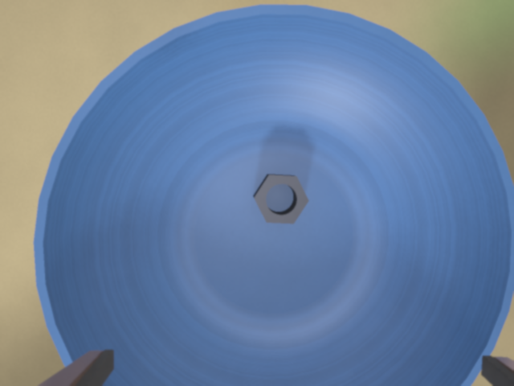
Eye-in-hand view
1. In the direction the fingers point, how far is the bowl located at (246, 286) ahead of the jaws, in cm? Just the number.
7
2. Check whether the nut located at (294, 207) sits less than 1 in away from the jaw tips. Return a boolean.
False
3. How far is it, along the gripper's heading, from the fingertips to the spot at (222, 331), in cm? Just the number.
7
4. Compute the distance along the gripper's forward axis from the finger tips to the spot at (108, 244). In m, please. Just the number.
0.05
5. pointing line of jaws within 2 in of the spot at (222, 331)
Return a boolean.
True
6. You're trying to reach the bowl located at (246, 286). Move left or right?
left
